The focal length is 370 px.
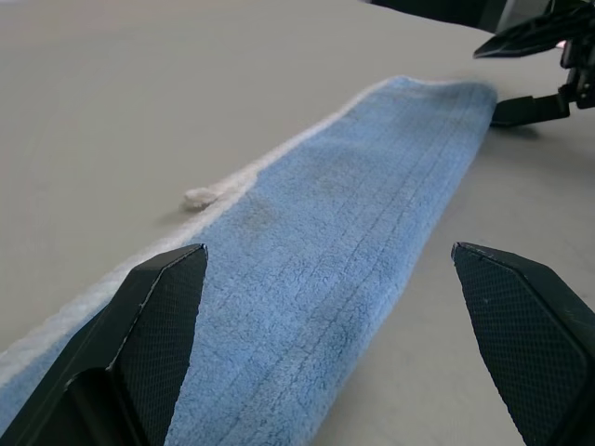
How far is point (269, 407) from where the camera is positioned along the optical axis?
0.348 ft

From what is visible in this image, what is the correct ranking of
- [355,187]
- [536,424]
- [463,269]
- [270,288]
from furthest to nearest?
[355,187] > [270,288] > [463,269] > [536,424]

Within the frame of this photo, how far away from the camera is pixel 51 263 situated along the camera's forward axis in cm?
14.0

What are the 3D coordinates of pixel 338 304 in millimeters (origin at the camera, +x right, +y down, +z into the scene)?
(15, 29, 134)

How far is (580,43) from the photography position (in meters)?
0.223

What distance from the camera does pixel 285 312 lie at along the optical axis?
0.426 feet

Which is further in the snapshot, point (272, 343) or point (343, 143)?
point (343, 143)

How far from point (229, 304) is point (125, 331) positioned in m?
0.071

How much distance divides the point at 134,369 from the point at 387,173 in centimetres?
16.4

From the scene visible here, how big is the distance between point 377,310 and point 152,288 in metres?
0.087

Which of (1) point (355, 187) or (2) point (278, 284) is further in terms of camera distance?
(1) point (355, 187)

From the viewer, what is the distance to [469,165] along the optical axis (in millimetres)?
211

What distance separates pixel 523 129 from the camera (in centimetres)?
24.9

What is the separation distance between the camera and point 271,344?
0.120 metres

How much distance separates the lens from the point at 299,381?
11.2cm

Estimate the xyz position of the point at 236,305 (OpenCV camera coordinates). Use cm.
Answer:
(-2.2, 2.9, 13.1)

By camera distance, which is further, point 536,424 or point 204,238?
point 204,238

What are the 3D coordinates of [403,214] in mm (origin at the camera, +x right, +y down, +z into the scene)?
(50, -5, 173)

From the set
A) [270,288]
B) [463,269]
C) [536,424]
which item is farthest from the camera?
[270,288]

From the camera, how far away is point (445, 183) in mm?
196

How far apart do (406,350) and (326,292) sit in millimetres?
34

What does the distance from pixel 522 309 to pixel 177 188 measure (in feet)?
0.492

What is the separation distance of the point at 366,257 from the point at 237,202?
0.213 ft
